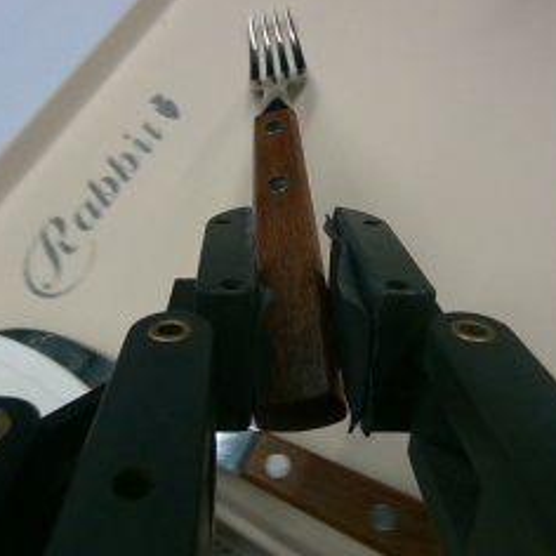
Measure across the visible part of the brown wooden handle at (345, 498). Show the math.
True size ≈ 1.4 cm
Edge pixels: (332, 527), (358, 474)
Size in pixels = √((358 - 332)² + (527 - 474)²) = 59 px
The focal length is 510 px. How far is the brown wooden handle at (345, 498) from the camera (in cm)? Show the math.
Distance from the camera = focal length × true size / size in pixels = 510 × 1.4 / 59 = 12.1 cm
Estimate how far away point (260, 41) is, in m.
0.224
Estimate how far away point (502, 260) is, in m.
0.152
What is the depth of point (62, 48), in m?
0.270
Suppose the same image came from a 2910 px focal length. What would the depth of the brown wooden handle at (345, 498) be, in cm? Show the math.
Distance from the camera = focal length × true size / size in pixels = 2910 × 1.4 / 59 = 69.1 cm
